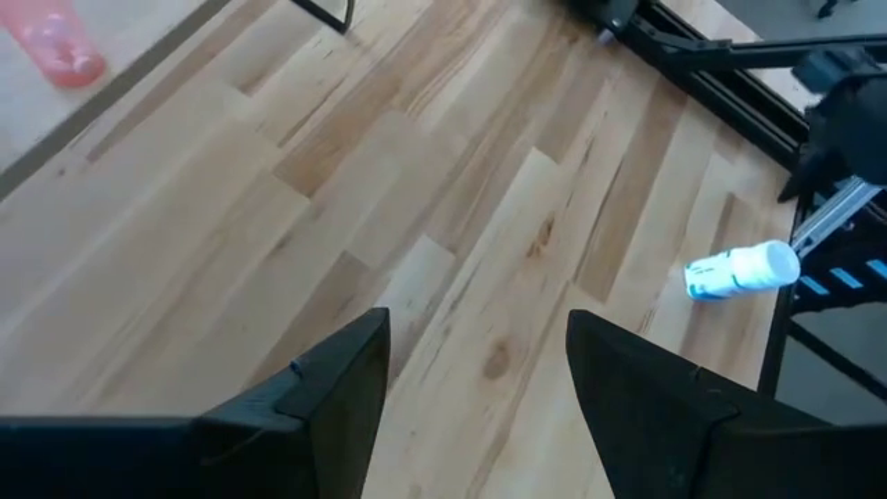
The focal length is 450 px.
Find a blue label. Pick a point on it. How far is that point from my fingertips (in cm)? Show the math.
Where the fingertips would meet: at (488, 331), depth ~ 11.0 cm
Blue label: at (742, 270), depth ~ 38.8 cm
Ahead = object depth - fingertip depth = 38.8 - 11.0 = 27.8 cm
Right of the fingertips ~ 24.8 cm
Down from the fingertips ~ -0.4 cm
Straight-line distance = sqrt(ahead**2 + right**2 + down**2) = sqrt(27.8**2 + 24.8**2 + (-0.4)**2) = 37.3 cm
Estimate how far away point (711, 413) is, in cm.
6.0
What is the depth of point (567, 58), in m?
0.484
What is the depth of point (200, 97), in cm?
35.0
